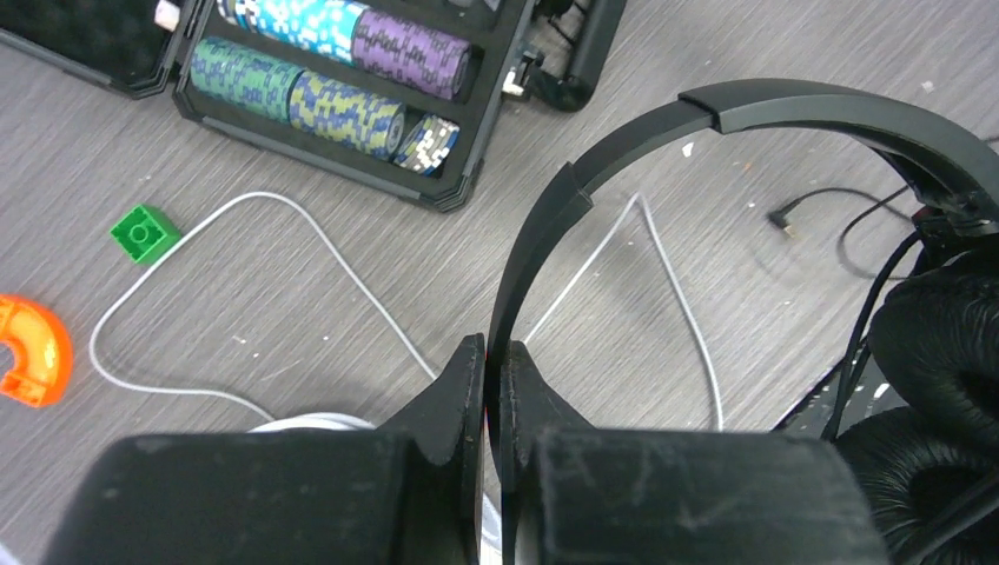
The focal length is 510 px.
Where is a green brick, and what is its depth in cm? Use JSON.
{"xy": [144, 232], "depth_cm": 37.7}
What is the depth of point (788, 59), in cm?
38.0
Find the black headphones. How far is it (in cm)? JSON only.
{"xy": [931, 150], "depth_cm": 9.9}
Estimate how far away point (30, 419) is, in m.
0.390
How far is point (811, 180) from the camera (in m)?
0.378
